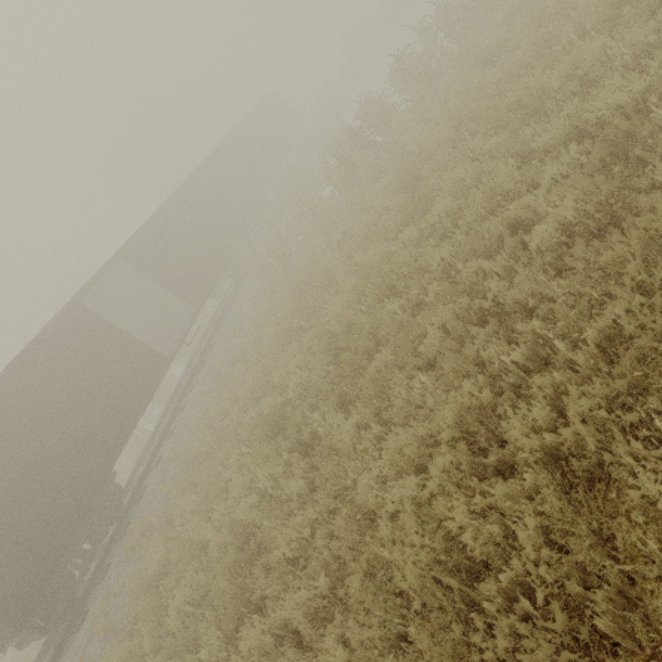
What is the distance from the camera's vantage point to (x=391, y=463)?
5.51 meters

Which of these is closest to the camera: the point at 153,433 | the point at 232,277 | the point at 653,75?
the point at 653,75

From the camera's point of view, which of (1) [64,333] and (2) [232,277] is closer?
(1) [64,333]

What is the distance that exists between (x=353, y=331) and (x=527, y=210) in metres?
3.31

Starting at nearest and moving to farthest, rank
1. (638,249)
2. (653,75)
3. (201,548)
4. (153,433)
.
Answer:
(638,249)
(653,75)
(201,548)
(153,433)

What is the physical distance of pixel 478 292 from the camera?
6.15 metres

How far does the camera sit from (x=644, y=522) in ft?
11.5

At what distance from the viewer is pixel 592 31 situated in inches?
295

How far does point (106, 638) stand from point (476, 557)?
887 cm

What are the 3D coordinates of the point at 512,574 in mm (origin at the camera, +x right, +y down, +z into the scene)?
(1267, 1712, 3638)

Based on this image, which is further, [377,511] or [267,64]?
[267,64]

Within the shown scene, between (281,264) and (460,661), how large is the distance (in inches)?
580

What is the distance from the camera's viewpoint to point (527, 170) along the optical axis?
22.7 feet

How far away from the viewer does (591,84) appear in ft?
20.9

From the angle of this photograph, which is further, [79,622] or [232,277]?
[232,277]

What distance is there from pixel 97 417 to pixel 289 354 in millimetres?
6293

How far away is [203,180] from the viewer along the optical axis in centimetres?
2365

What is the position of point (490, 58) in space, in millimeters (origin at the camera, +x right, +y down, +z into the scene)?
(3735, -6504, 11181)

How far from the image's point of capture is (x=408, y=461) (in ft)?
17.3

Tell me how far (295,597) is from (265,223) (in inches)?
756

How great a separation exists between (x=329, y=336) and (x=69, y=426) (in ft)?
25.2

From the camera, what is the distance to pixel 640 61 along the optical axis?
247 inches

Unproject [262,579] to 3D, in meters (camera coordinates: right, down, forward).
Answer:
(-0.94, 3.24, 6.48)
